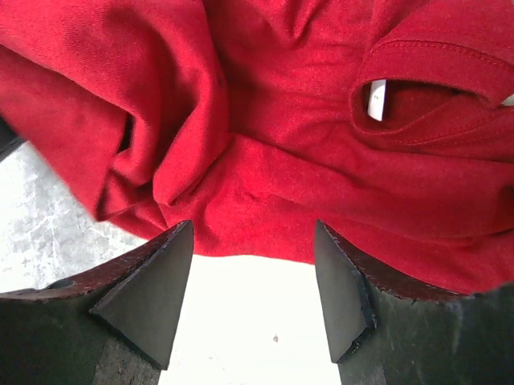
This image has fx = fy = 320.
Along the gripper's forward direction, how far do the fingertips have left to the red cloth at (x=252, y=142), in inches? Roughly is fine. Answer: 3
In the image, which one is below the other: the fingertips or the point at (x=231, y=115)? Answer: the fingertips
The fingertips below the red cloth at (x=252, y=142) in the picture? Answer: yes
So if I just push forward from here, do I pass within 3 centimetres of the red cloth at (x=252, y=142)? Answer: yes
